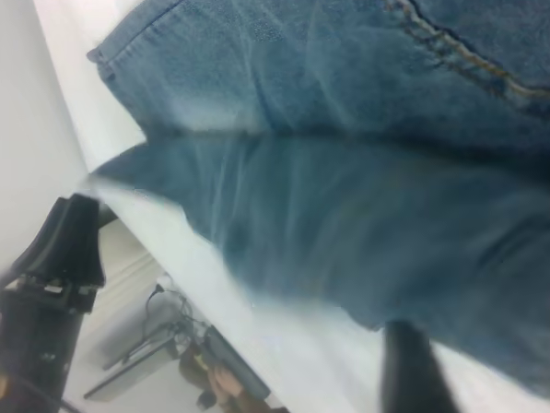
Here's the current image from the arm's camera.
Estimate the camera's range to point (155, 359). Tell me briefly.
The camera is separated from point (155, 359) by 2723mm.

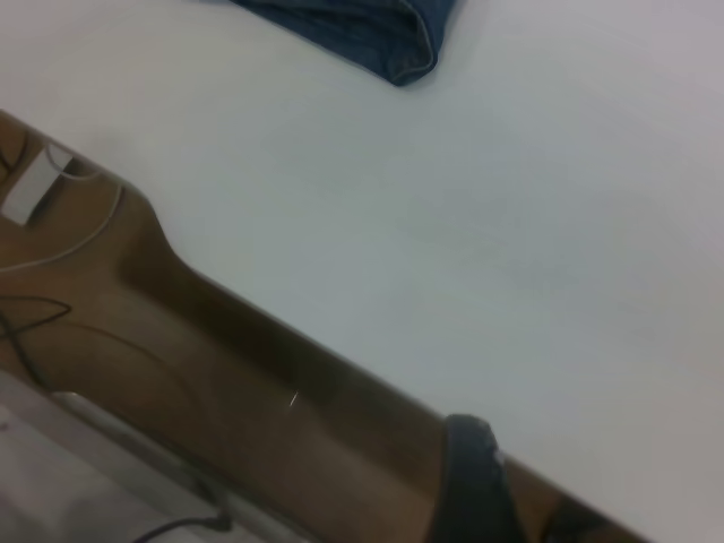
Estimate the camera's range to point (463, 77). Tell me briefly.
The camera is separated from point (463, 77) by 422mm.

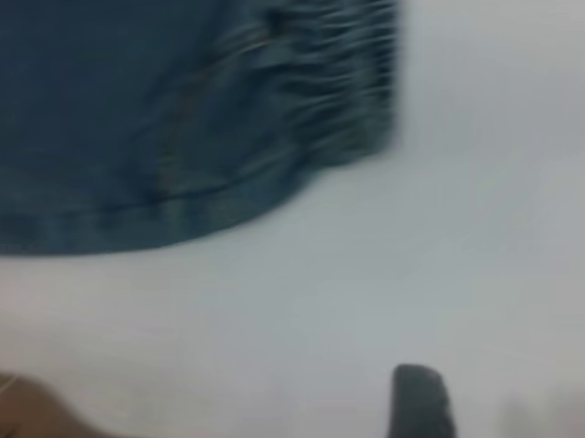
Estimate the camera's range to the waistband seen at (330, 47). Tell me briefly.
The camera is separated from the waistband seen at (330, 47) by 394mm.

